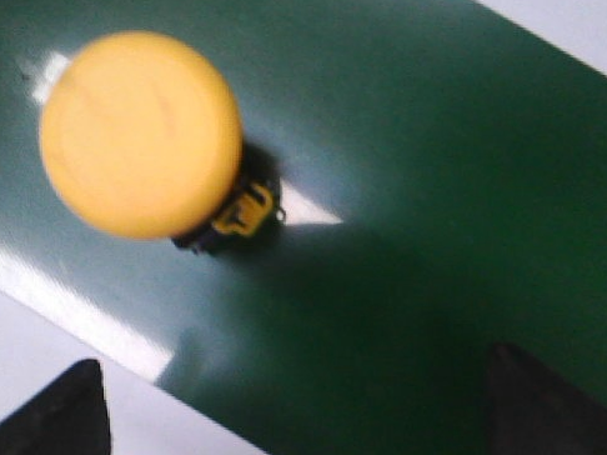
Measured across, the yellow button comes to 3.9 centimetres.
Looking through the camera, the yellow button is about 11.8 centimetres away.
